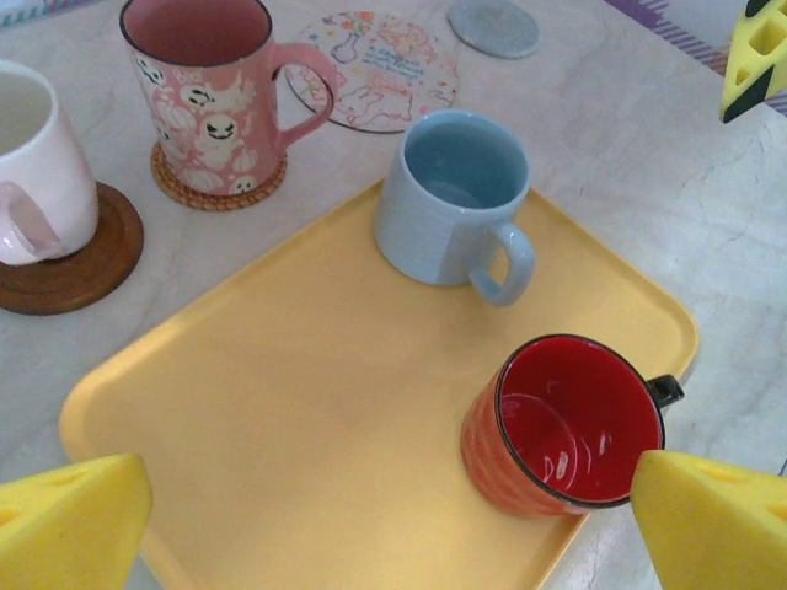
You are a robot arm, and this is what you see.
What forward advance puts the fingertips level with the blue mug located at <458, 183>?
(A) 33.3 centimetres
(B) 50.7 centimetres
(A) 33.3 centimetres
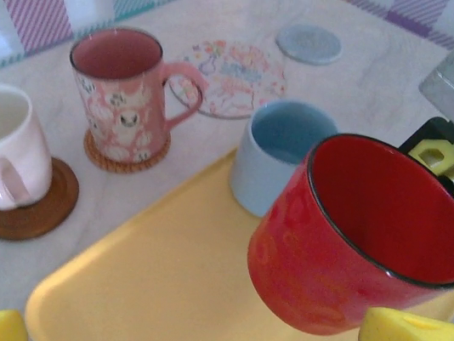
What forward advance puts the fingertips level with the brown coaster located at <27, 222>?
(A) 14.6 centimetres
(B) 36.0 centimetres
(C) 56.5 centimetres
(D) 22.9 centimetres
(D) 22.9 centimetres
